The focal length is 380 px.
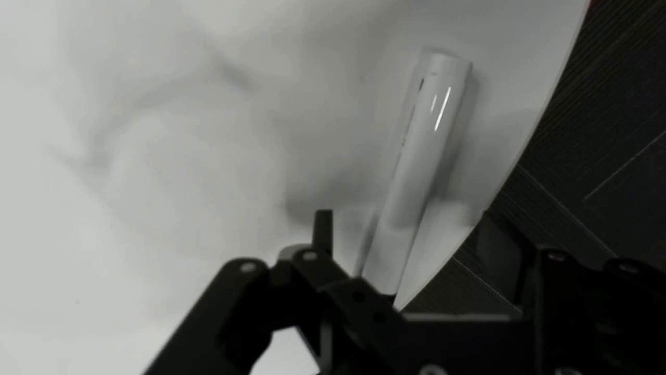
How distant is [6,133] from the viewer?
0.169 m

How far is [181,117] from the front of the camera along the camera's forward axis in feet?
0.549

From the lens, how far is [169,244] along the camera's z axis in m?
0.192

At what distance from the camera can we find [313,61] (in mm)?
159

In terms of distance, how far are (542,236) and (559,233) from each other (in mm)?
45

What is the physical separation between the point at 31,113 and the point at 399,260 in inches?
7.04

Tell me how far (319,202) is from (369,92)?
2.23 inches

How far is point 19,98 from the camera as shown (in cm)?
16.3

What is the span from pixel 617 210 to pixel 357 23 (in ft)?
3.765

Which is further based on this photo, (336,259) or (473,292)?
(473,292)

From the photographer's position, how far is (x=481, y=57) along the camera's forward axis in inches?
6.37

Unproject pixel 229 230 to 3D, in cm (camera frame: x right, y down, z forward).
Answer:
(-5.2, 2.1, 18.9)

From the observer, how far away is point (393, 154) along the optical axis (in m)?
0.177

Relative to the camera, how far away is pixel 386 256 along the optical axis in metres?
0.190

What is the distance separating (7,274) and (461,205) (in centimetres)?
23.7

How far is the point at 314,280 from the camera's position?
0.357ft

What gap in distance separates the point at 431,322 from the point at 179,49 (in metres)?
0.140

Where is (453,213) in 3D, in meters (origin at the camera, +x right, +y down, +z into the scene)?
(0.060, 0.013, 0.195)

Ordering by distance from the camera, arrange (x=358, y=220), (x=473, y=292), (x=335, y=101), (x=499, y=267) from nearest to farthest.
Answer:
(x=499, y=267)
(x=335, y=101)
(x=358, y=220)
(x=473, y=292)

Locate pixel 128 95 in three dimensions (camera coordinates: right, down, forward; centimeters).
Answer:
(-8.8, -4.0, 16.3)

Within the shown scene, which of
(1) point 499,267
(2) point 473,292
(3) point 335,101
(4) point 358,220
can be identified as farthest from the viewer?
(2) point 473,292

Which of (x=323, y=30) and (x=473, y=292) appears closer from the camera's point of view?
(x=323, y=30)
